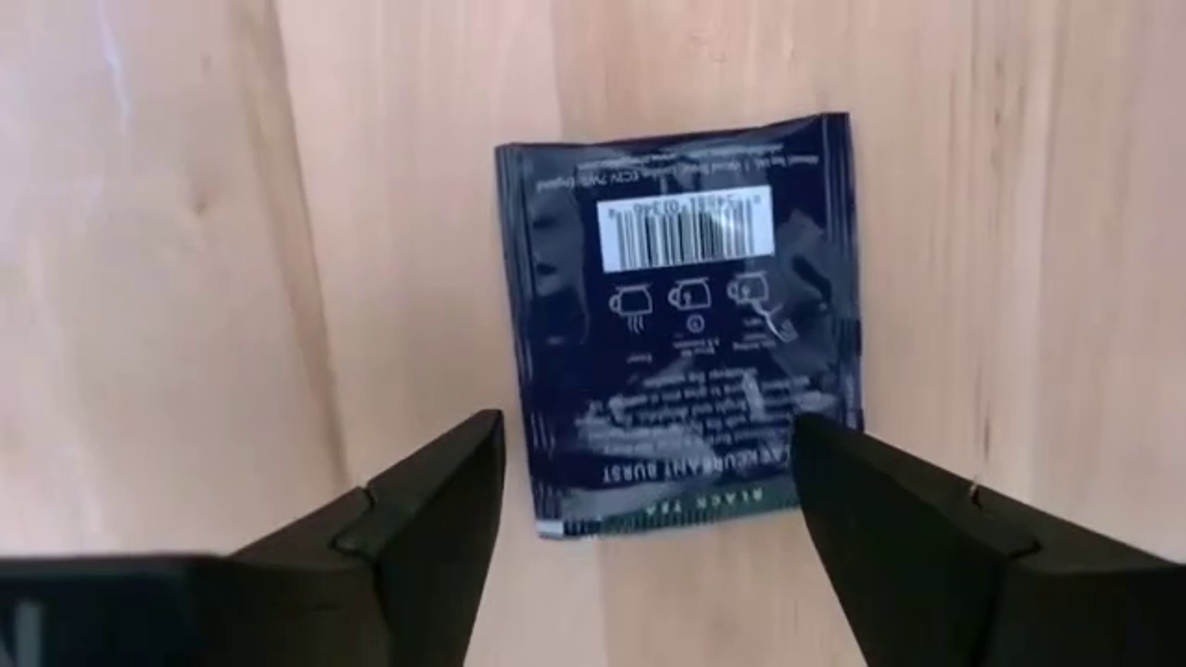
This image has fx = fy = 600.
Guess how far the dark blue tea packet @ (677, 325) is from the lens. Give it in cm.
10.9
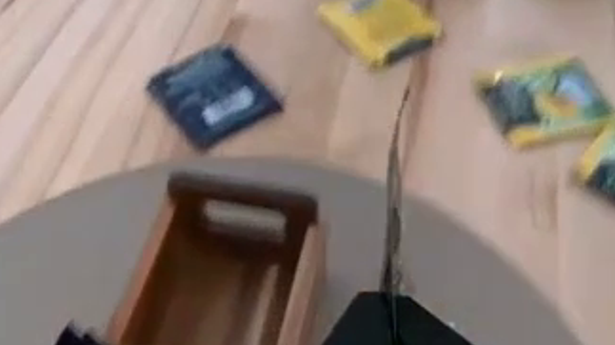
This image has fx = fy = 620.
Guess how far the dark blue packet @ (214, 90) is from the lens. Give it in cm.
39.9
